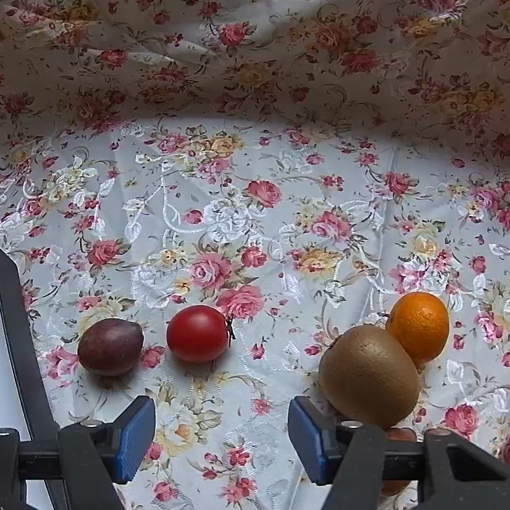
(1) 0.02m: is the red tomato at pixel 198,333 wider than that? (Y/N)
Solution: Y
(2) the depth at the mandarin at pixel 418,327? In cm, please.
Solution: 20.4cm
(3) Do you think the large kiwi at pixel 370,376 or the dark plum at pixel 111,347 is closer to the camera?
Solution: the large kiwi
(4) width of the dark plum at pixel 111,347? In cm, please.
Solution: 3.8cm
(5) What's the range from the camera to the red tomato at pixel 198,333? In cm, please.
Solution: 22.5cm
